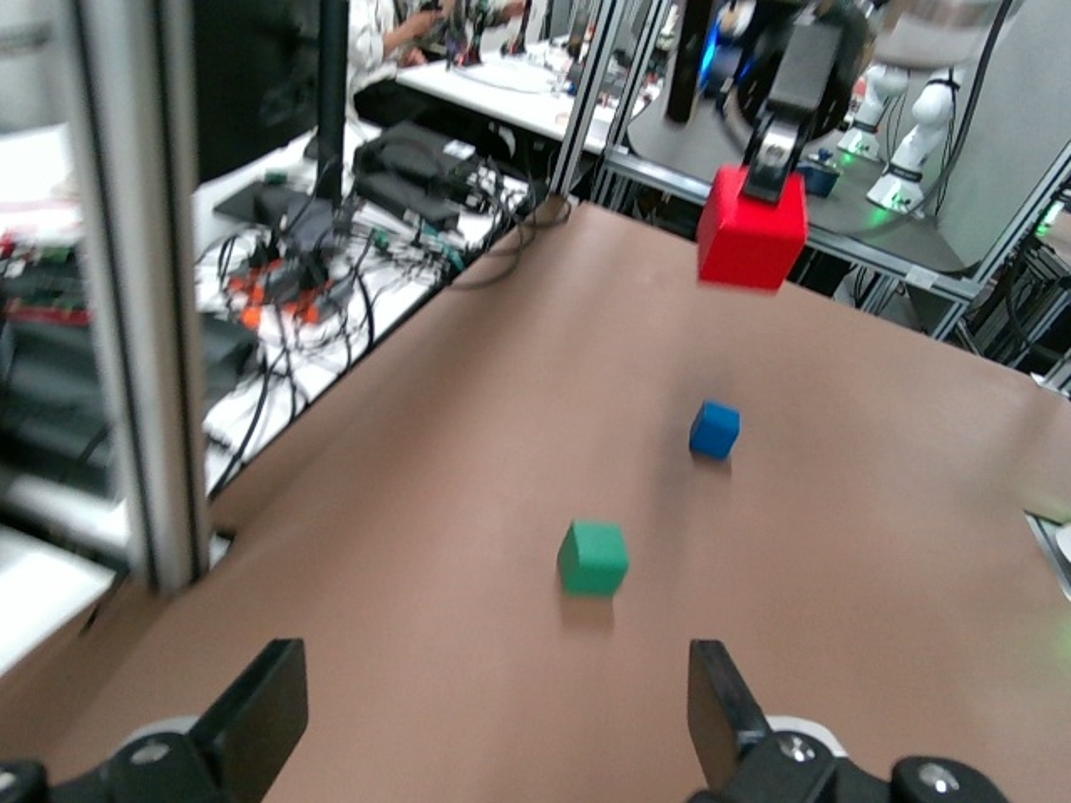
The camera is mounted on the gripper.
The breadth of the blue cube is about six centimetres.
